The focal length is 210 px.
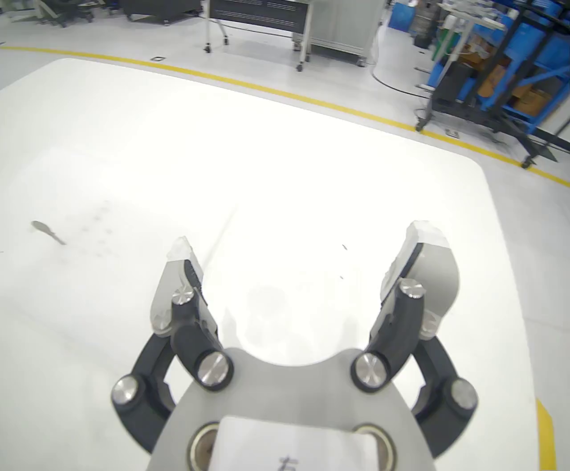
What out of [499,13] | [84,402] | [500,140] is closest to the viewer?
[84,402]

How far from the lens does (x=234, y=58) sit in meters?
2.527

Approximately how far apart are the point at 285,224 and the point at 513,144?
9.647 feet

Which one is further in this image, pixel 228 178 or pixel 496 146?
pixel 496 146

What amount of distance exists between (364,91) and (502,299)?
259.5cm

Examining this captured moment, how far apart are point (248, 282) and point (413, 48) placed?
516.0cm

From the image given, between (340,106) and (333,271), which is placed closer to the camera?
(333,271)

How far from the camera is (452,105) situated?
1880mm

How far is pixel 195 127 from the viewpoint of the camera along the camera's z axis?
1.142ft

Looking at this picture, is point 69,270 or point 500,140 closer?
point 69,270

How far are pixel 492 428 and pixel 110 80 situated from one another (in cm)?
79.0

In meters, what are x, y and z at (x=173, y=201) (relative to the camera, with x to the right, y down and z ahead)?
(-0.143, -0.030, 0.260)

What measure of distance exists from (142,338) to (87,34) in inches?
205.09

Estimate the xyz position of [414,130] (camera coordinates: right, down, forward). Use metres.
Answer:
(1.122, -0.852, 1.888)

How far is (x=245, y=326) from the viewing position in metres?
0.194

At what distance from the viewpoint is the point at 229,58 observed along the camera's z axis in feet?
8.301

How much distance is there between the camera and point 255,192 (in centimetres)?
28.5

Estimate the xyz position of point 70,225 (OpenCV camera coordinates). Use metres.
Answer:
(-0.249, 0.001, 0.224)

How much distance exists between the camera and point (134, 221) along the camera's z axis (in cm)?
23.8

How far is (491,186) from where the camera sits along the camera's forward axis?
5.036ft

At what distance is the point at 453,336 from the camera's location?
0.209 m

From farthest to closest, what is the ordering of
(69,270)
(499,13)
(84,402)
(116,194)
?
(499,13), (116,194), (69,270), (84,402)

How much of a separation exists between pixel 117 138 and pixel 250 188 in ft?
0.773
